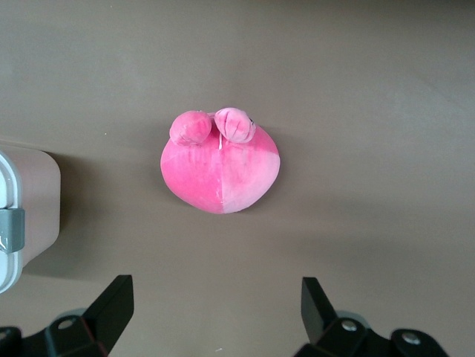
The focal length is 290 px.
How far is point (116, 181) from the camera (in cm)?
54.8
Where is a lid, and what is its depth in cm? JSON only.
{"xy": [12, 215], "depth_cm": 39.8}
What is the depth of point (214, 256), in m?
0.567
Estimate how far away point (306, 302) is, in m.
0.146
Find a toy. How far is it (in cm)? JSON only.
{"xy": [220, 163], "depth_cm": 39.7}
